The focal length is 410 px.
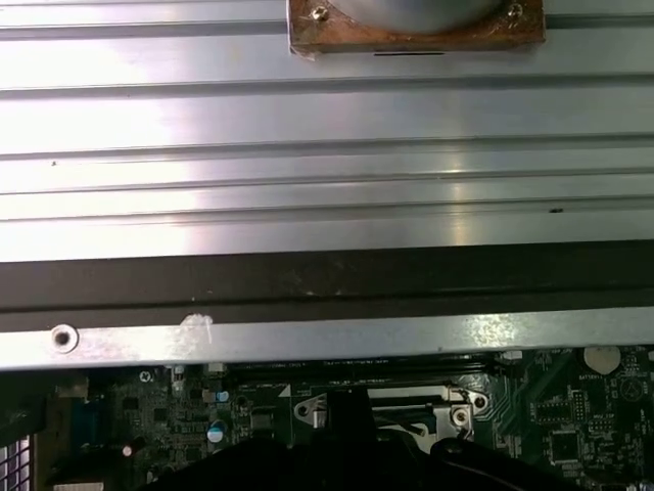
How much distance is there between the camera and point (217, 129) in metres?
0.25

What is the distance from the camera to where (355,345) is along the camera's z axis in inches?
2.72

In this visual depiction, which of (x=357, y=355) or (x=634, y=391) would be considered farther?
(x=634, y=391)

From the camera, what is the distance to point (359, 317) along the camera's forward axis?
2.73 inches

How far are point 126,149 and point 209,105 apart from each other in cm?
5.8

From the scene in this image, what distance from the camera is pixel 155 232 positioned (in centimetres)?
24.8

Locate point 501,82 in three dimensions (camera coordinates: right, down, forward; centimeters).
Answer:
(11.2, -10.6, 25.5)

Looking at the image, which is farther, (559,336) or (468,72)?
(468,72)

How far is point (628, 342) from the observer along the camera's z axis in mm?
70

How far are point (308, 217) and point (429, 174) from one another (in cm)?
8.1

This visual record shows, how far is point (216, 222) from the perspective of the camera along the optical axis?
25.0 centimetres

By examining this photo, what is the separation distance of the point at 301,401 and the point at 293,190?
0.12 m

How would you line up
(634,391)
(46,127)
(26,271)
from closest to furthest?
1. (26,271)
2. (634,391)
3. (46,127)

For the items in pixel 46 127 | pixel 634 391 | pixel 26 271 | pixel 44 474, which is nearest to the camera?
pixel 26 271

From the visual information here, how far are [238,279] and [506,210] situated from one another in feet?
0.75

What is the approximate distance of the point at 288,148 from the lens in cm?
25.1

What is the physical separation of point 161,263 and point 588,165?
0.28 meters

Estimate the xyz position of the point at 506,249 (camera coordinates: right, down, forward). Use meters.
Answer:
(0.031, 0.000, 0.070)

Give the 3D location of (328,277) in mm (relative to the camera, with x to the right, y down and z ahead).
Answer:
(1, 5, 69)

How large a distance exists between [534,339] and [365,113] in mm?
208

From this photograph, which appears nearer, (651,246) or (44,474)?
(651,246)

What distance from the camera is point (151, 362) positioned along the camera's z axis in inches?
2.71

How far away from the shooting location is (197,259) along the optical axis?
6.8cm
